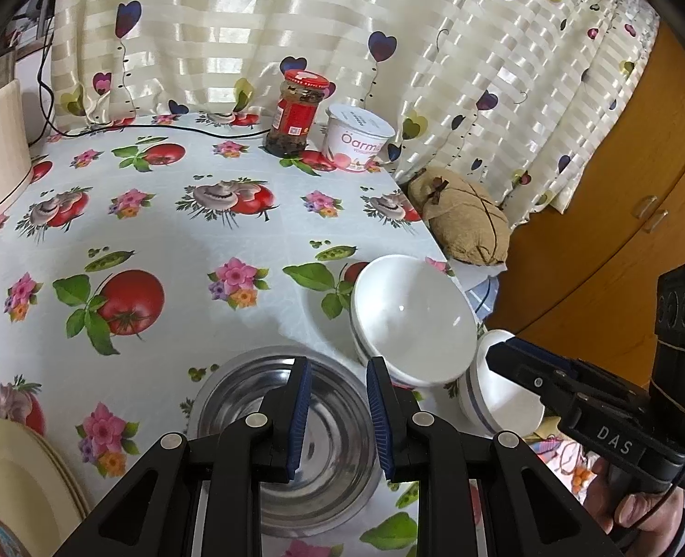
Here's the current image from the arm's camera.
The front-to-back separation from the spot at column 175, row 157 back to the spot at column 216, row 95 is 7 cm.
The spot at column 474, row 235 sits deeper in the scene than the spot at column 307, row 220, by 24 cm.
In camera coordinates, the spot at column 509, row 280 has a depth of 92 cm.
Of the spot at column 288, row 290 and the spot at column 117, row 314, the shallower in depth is the spot at column 117, row 314.
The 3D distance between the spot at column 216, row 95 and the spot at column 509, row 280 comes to 104 cm.
